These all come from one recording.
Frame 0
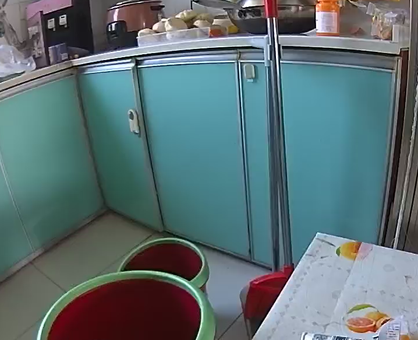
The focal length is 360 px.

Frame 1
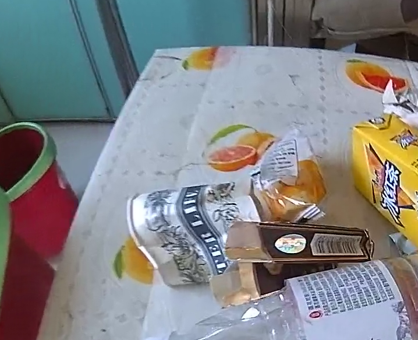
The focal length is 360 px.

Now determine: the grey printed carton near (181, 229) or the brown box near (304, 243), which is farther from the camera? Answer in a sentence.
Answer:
That's the grey printed carton.
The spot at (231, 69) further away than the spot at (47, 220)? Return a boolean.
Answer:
False
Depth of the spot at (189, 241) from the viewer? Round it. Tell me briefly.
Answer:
About 9 in from the camera.
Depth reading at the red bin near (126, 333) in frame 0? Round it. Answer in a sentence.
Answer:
It's 21 in away.
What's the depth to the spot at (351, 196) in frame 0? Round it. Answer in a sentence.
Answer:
The spot at (351, 196) in frame 0 sits about 34 in away.
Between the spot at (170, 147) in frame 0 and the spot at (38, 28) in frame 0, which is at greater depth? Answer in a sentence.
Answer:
It's the spot at (38, 28) in frame 0.
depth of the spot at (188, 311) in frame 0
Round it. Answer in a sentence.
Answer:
I'd say 20 in.
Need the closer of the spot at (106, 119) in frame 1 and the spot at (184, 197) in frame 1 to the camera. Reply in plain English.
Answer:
The spot at (184, 197) in frame 1, by the look of it.
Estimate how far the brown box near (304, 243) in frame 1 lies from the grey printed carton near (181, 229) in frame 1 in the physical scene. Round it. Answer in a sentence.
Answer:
It comes to 3 in.
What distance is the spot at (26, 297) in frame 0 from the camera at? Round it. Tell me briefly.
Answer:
Depth: 48 in.
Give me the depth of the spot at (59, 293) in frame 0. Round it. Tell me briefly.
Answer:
48 in, roughly.
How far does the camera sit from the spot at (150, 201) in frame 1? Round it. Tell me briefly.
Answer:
About 9 in from the camera.
